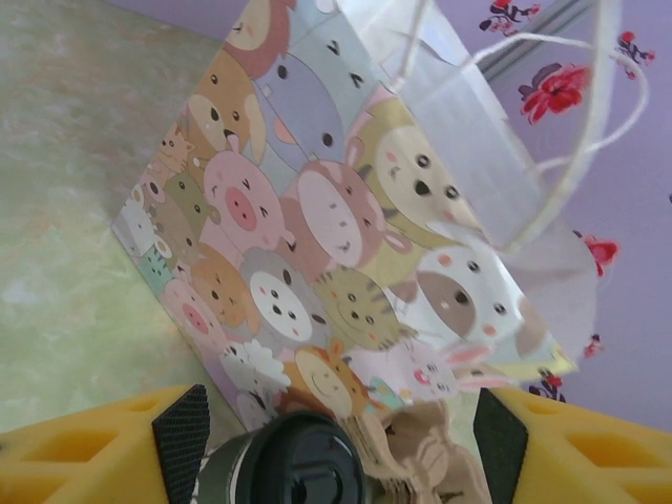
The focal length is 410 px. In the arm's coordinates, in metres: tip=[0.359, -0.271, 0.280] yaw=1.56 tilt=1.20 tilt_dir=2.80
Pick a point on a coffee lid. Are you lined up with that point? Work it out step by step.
Coffee lid: pixel (306, 462)
Going straight down, the gripper lands at: (81, 462)
Gap right in the image ≈ 0.091 m
Gap up in the image ≈ -0.001 m
Image right, in the arm's axes = (cos(yaw), sin(yaw)) = (cos(1.56), sin(1.56)) = (0.011, 1.000)
Image up, in the arm's axes = (-sin(yaw), cos(yaw)) = (-1.000, 0.011)
Move = gap right · image right + gap up · image up = 0.091 · (0.011, 1.000) + (-0.001) · (-1.000, 0.011) = (0.002, 0.091) m
New position = tip + move = (0.359, -0.271) + (0.002, 0.091) = (0.361, -0.180) m
Distance to move = √(0.002² + 0.091²) = 0.091 m
Lined up (within 0.02 m)? 0.091 ≥ 0.02, so no
